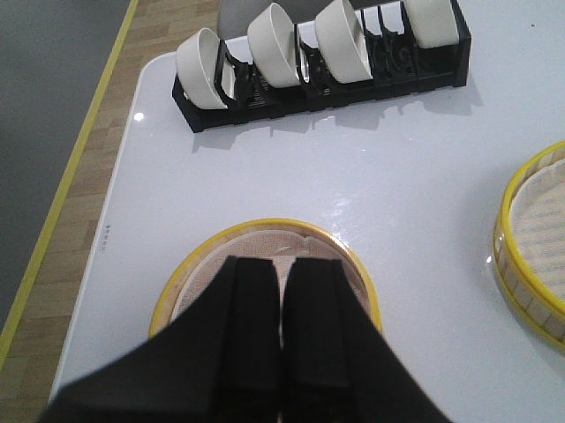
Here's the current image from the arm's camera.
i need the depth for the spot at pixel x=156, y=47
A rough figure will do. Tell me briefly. Somewhere near 237 cm.
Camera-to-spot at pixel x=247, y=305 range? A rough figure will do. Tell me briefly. About 9 cm from the camera.
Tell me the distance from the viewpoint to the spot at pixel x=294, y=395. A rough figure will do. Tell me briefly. Depth: 7 cm.
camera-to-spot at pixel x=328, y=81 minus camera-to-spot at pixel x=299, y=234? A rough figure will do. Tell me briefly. 16 cm more distance.
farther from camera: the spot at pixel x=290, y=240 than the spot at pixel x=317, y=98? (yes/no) no
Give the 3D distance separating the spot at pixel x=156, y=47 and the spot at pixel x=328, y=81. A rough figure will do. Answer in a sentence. I get 200 cm.
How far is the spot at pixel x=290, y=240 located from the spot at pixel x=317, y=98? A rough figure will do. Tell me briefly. Looks like 24 cm.
